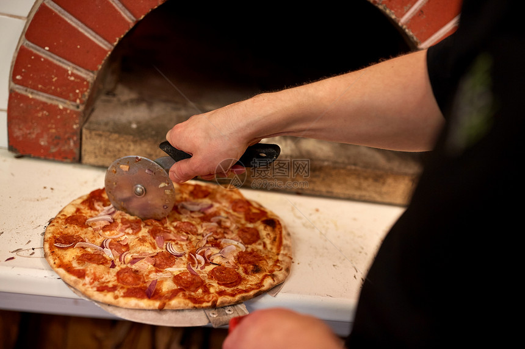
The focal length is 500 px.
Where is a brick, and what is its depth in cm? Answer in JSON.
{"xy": [48, 77], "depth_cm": 76.8}
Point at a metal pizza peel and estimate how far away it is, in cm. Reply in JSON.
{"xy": [176, 315], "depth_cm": 56.6}
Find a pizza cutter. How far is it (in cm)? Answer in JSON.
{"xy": [155, 181], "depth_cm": 65.0}
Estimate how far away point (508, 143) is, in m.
0.35
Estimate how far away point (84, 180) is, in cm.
80.1
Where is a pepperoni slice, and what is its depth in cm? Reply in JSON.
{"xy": [226, 276], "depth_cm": 61.7}
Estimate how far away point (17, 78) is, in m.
0.76
